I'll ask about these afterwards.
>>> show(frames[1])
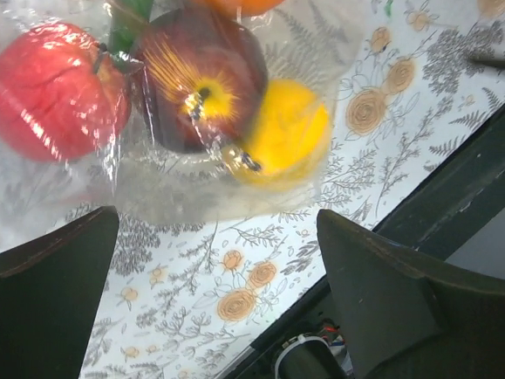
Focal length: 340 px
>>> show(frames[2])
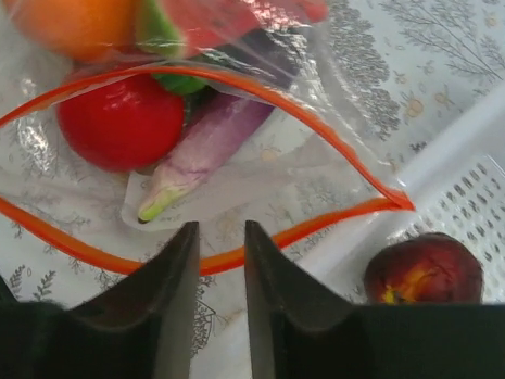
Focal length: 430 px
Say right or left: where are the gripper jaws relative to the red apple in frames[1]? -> Right.
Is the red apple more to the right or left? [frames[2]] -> Right.
